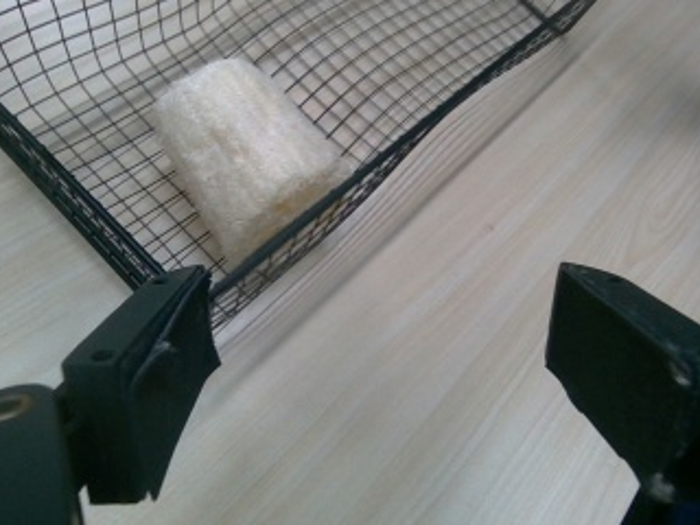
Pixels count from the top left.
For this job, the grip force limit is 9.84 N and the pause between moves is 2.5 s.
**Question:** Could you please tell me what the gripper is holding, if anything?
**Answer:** The gripper isn't holding anything between its jaws.

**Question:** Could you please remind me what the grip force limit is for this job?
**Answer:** The grip force limit is 9.84 N.

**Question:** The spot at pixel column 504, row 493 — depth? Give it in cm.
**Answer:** 22.9

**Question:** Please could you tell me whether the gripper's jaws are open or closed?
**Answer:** They are open.

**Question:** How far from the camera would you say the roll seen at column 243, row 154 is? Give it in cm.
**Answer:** 19.1

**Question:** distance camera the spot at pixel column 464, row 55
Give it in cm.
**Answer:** 33.7

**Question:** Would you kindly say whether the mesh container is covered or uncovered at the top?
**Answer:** Uncovered at the top.

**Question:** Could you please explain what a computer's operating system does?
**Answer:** An operating system manages a computer's hardware and lets other programs run on it.

